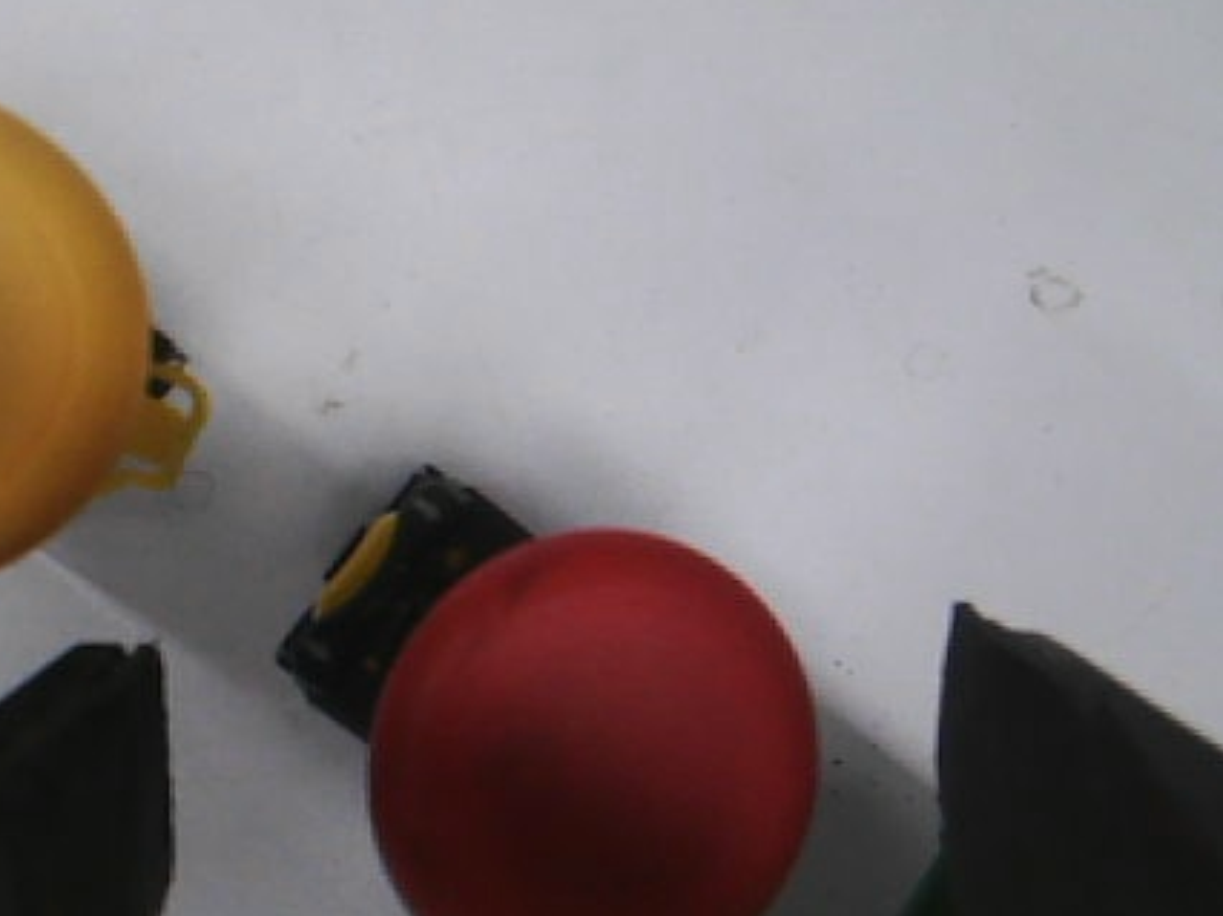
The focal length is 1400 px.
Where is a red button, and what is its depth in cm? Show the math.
Position in the image: (598, 748)
Endpoints: (371, 765), (816, 765)
Apparent size = 816 - 371 = 445 px
Real size: about 3.8 cm
Depth = focal length * real size / apparent size = 1400 * 3.8 / 445 = 12.0 cm
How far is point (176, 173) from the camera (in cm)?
18.1
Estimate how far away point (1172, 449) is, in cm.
22.0
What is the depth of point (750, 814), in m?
0.119
